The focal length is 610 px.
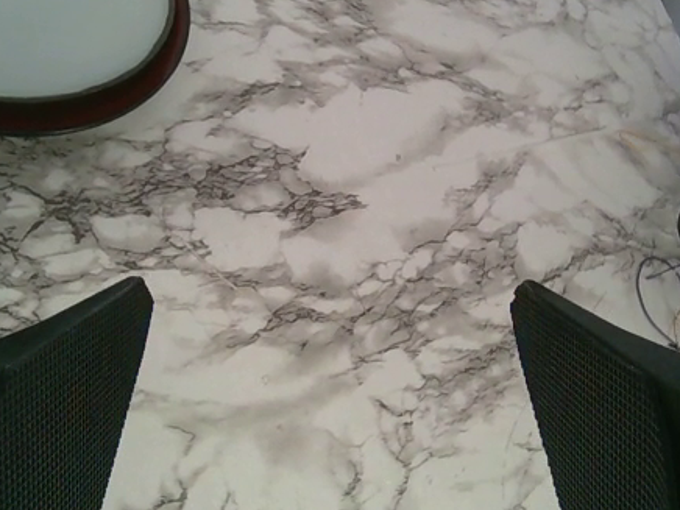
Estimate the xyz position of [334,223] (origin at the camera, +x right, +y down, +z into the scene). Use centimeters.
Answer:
(-0.4, -2.2, 41.5)

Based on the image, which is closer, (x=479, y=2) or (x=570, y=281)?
(x=570, y=281)

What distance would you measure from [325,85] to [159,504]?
29.8cm

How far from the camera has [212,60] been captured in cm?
40.9

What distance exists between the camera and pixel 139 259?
0.343 meters

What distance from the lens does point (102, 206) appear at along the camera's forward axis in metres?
0.342

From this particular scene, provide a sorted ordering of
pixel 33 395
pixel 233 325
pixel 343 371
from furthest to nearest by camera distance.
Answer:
pixel 343 371
pixel 233 325
pixel 33 395

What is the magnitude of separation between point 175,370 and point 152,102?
0.166m

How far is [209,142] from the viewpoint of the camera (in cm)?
38.8

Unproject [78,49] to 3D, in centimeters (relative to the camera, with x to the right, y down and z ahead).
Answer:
(-15.0, -11.8, 34.0)

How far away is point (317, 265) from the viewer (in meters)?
0.398

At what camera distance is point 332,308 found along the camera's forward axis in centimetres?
39.4

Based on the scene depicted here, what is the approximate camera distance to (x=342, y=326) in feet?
1.288

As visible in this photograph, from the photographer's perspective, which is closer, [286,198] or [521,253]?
[286,198]

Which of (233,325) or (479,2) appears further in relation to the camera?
(479,2)

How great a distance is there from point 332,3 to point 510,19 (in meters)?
0.215

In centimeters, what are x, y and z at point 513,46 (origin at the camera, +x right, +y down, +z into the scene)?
(17.0, -20.5, 58.5)

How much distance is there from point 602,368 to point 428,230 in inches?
14.00

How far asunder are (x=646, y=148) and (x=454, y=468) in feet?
1.404

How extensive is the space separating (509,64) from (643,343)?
0.521 m

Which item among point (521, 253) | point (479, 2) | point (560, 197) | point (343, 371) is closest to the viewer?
point (343, 371)

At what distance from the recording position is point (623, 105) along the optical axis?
647mm

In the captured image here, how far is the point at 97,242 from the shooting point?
33.5 cm
